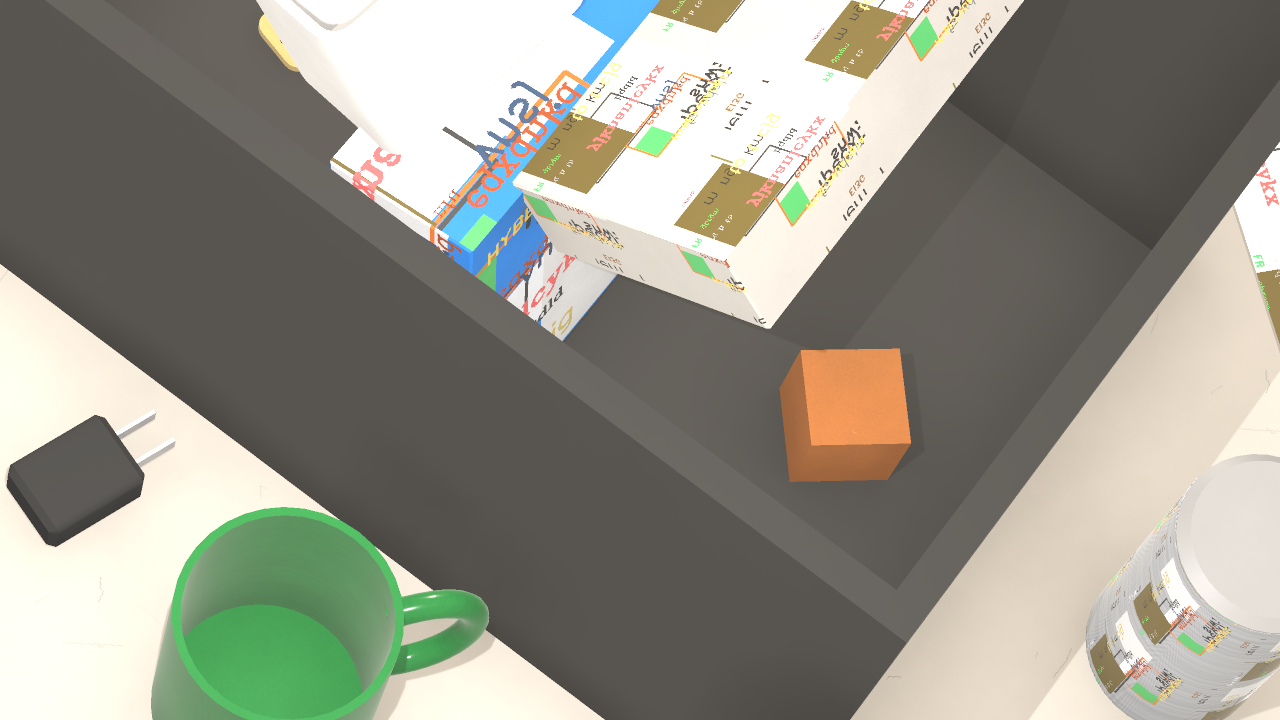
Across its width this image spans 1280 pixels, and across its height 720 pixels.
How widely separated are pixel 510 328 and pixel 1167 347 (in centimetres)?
37.7

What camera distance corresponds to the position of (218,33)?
5.200ft

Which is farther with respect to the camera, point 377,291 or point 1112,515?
point 1112,515

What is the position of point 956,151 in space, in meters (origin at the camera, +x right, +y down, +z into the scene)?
(0.122, -0.081, 1.622)

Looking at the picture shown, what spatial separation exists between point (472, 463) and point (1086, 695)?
0.28 m

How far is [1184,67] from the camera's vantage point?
1.51 meters

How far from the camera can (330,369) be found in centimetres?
142.2

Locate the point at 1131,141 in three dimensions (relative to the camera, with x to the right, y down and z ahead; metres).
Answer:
(0.184, -0.082, 1.572)

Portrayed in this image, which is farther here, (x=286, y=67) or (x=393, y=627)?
(x=286, y=67)

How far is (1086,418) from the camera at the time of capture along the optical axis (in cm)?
159.2

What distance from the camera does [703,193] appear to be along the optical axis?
4.483 feet

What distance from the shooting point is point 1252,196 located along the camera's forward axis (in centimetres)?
243.0

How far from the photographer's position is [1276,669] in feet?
4.92

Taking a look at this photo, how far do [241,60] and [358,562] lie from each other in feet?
0.80

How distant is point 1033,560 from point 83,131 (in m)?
0.40

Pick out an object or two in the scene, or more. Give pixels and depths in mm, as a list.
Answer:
- mug (296, 624): 1500 mm
- charger (80, 477): 1491 mm

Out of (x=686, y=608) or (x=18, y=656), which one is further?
(x=18, y=656)

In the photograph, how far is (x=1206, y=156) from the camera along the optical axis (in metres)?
1.55
